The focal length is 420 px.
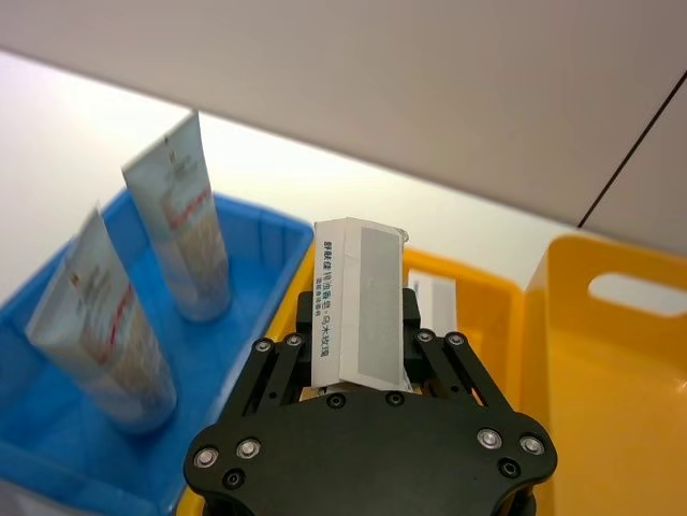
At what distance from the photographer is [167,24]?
489 mm

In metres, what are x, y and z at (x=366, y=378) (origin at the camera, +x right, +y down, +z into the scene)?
(0.007, 0.040, 0.139)

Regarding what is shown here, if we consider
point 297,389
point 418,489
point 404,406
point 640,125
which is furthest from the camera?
point 640,125

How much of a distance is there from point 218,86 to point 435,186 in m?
0.301

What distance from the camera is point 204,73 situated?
525 mm

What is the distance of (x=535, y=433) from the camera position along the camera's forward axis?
0.361ft

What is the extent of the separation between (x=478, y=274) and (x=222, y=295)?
20.9 centimetres

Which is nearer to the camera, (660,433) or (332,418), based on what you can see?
(332,418)

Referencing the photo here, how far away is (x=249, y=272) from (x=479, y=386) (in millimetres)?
294

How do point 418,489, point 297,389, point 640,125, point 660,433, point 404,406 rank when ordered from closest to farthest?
point 418,489 < point 404,406 < point 297,389 < point 660,433 < point 640,125

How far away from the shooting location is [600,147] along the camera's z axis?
17.02 inches

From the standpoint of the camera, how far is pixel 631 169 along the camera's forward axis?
439 mm

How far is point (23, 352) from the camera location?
0.300 meters

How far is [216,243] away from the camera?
1.024 ft

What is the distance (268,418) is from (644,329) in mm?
379

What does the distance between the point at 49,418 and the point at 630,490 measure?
430mm

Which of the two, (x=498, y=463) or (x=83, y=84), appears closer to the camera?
(x=498, y=463)

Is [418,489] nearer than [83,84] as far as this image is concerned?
Yes

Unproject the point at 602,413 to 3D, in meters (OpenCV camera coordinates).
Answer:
(0.217, 0.132, 0.353)

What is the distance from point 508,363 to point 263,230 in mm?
219

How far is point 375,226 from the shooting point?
160 millimetres

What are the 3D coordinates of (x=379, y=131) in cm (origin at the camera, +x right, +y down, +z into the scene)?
(4.0, -15.0, 50.5)

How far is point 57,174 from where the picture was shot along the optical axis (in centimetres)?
45.6
